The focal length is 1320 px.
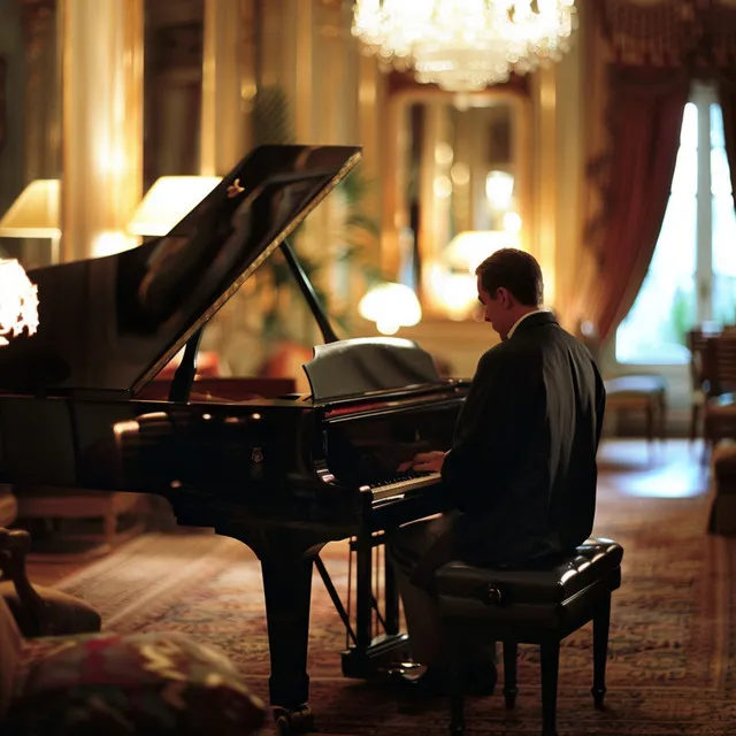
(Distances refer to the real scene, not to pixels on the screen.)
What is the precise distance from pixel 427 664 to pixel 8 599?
1375 millimetres

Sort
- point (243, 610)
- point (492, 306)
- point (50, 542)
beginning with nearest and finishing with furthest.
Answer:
point (492, 306) < point (243, 610) < point (50, 542)

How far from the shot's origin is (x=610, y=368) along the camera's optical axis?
11.3 metres

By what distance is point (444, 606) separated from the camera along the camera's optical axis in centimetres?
347

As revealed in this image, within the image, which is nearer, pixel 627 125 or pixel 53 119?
pixel 53 119

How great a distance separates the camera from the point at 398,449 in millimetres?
3803

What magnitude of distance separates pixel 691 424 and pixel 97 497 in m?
5.40

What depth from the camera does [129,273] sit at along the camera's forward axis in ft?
13.4

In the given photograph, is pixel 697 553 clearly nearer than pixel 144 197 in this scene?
Yes

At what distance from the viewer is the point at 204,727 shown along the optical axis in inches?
91.4

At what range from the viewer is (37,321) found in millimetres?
4141

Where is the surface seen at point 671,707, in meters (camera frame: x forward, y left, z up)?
(3.89, -0.90, -1.00)

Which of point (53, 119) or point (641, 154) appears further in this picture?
point (641, 154)

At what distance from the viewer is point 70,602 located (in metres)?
3.22

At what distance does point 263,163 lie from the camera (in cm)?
415

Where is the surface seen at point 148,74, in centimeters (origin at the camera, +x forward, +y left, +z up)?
(834, 139, 186)

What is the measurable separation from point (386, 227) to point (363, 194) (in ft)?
2.58

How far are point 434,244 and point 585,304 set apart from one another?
4.48ft

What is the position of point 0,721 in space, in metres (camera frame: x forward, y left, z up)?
(2.35, 0.65, -0.63)

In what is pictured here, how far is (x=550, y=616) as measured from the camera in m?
3.36

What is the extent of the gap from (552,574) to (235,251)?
131 centimetres

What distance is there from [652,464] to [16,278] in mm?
6524

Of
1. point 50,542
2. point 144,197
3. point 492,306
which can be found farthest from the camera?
point 144,197
